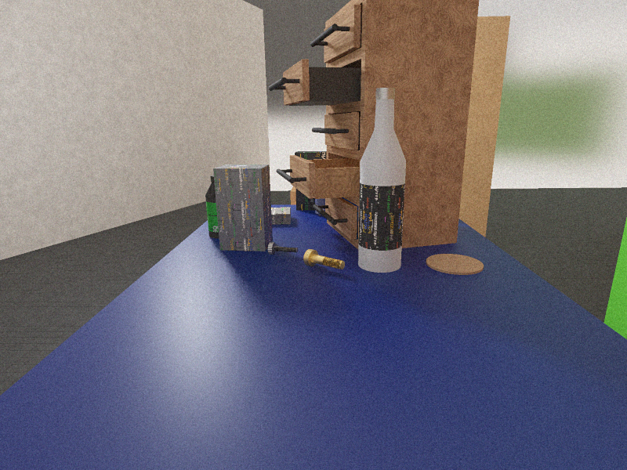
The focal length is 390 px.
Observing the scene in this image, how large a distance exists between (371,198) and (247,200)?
256mm

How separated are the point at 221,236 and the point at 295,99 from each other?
310 millimetres

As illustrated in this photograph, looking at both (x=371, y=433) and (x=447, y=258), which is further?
(x=447, y=258)

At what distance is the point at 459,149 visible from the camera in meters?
0.769

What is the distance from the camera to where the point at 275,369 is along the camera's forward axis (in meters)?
0.412

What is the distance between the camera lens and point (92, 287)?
92.55 inches

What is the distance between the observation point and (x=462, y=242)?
0.829 m

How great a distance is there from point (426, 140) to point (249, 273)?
1.370 ft

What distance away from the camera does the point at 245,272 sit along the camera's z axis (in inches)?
26.69

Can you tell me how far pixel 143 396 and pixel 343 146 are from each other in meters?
0.581

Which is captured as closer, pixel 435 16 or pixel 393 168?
pixel 393 168

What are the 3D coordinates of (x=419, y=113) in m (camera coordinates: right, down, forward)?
(0.199, -0.228, 0.728)

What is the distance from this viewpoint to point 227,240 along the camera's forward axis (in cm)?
79.2

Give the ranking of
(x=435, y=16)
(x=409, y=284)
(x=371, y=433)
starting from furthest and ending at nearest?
(x=435, y=16) → (x=409, y=284) → (x=371, y=433)

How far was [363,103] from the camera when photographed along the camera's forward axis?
70.1cm

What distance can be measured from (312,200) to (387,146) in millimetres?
532

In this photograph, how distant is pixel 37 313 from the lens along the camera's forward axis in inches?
79.84

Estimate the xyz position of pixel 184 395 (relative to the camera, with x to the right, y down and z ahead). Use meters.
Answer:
(-0.124, 0.155, 0.375)

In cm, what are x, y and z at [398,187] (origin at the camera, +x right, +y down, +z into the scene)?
(13.9, -7.8, 63.6)

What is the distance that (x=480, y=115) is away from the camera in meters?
2.585

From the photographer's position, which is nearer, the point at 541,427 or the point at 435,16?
the point at 541,427

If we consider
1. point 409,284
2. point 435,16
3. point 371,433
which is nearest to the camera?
point 371,433

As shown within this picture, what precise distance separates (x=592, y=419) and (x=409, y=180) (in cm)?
50.3
